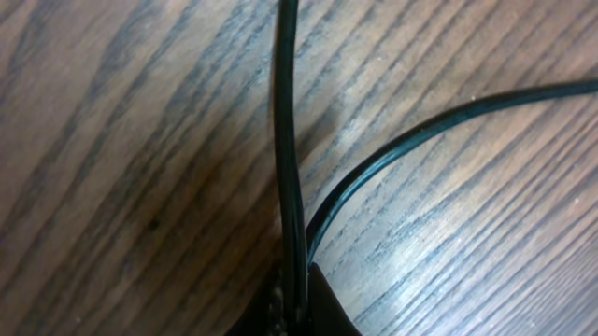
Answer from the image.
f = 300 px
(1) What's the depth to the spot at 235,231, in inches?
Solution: approximately 3.7 in
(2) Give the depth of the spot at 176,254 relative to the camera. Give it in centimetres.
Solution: approximately 9.2 cm
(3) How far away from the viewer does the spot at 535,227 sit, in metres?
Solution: approximately 0.108 m
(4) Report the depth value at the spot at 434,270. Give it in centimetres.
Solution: approximately 10.5 cm
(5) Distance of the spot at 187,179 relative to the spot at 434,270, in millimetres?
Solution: approximately 88 mm
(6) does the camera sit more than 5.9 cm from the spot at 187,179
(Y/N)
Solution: Y
